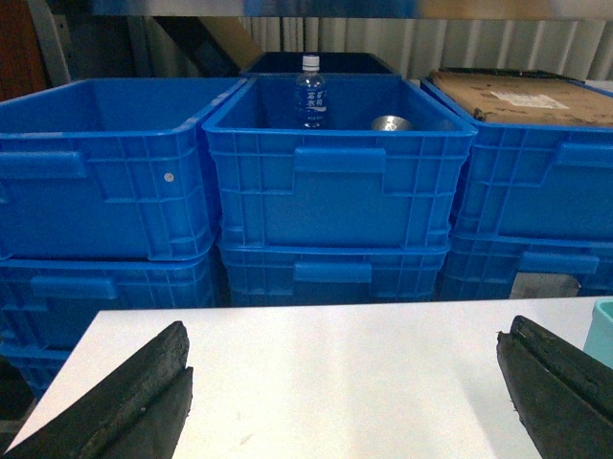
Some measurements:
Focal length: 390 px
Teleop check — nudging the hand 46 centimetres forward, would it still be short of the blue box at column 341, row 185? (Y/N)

N

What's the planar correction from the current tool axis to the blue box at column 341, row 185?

right: 2.5 centimetres, down: 11.1 centimetres

